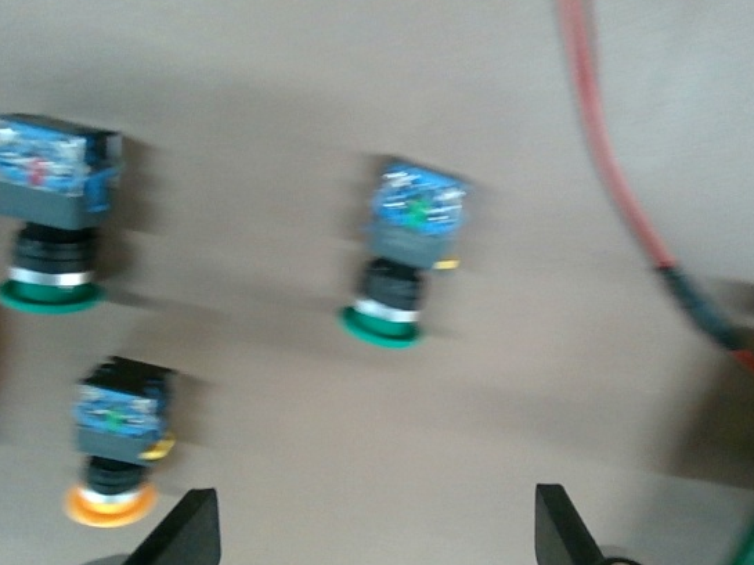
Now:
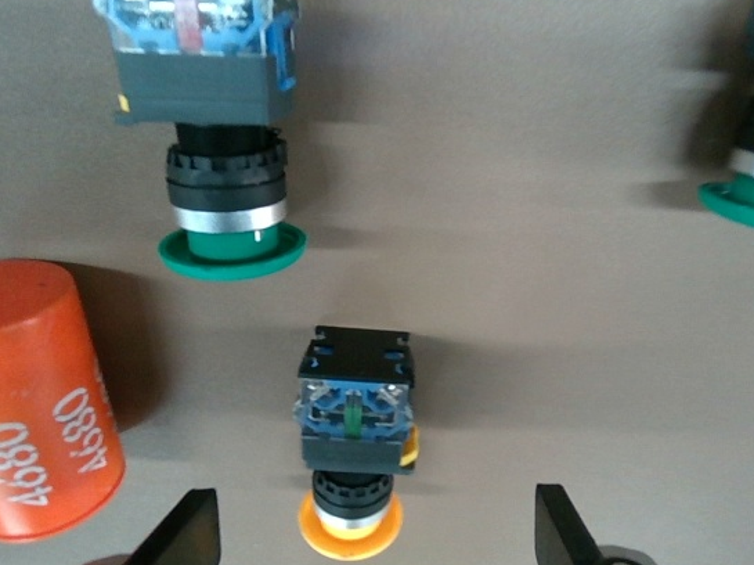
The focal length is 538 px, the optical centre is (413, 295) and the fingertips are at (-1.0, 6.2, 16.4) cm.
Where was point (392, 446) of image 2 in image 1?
[139, 442]
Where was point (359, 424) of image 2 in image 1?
[117, 423]
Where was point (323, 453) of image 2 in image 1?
[89, 441]
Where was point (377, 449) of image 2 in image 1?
[128, 443]
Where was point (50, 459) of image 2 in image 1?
out of view
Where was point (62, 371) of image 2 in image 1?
out of view
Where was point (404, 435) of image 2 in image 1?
[149, 435]
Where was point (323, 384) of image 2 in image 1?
[98, 391]
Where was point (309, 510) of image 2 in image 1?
[74, 484]
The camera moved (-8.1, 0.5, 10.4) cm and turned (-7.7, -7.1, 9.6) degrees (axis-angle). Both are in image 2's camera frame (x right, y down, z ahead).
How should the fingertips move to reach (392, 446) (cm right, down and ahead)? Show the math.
In image 1: (139, 442)
Lens distortion: small
Without the rotation = (139, 442) rotated by (7.7, 7.1, -9.6) degrees = (245, 396)
Parallax in x = 245 - 392 = -147 px
Pixels from centre = 245 - 413 = -168 px
Depth = (focal length · move right - pixels from centre · move ahead) / parallax = (538 · (-8.1) - (-168) · 10.4) / (-147) = (-4357.8 - (-1747.2)) / (-147) = -2610.6 / (-147) = 17.8 cm
Right of the camera = (x - centre x) · depth / focal length = (392 - 413) · 17.8 / 538 = -0.7 cm
Down from the camera = (y - centre y) · depth / focal length = (446 - 295) · 17.8 / 538 = 5.0 cm
From the fingertips = (right, down, depth) - fingertips = (-0.7, 5.0, 17.8) - (-1.0, 6.2, 16.4) = (0.3, -1.2, 1.4) cm
Would the fingertips close on that exact spot? maybe
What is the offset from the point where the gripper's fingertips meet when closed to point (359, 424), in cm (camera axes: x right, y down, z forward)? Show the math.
In image 1: (117, 423)
Lens distortion: small
Without the rotation = (117, 423) rotated by (7.7, 7.1, -9.6) degrees = (222, 382)
Parallax in x = 222 - 359 = -137 px
Pixels from centre = 222 - 413 = -191 px
Depth = (focal length · move right - pixels from centre · move ahead) / parallax = (538 · (-8.1) - (-191) · 10.4) / (-137) = (-4357.8 - (-1986.4)) / (-137) = -2371.4 / (-137) = 17.3 cm
Right of the camera = (x - centre x) · depth / focal length = (359 - 413) · 17.3 / 538 = -1.7 cm
Down from the camera = (y - centre y) · depth / focal length = (424 - 295) · 17.3 / 538 = 4.1 cm
From the fingertips = (right, down, depth) - fingertips = (-1.7, 4.1, 17.3) - (-1.0, 6.2, 16.4) = (-0.7, -2.1, 0.9) cm
Would the fingertips close on that exact spot? no
